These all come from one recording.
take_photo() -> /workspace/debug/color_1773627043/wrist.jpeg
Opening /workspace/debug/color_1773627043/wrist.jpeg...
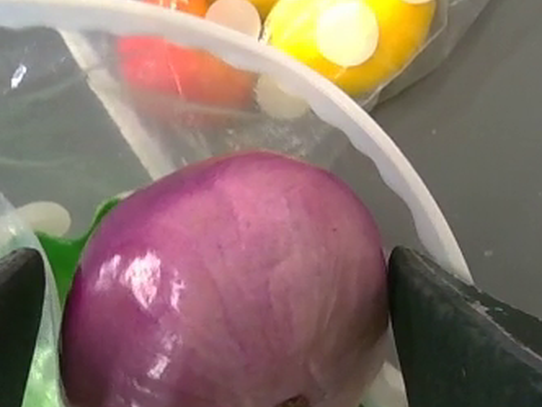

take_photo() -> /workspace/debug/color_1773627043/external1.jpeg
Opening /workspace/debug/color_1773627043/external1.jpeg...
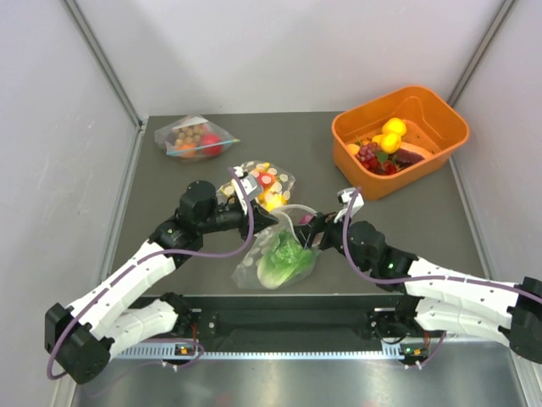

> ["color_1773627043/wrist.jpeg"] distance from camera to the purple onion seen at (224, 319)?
0.120 m
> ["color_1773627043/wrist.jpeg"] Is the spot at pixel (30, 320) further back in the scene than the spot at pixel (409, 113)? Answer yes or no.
no
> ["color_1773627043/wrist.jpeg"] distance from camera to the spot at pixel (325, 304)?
0.128 m
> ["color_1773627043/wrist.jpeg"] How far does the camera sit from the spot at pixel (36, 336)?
0.140 m
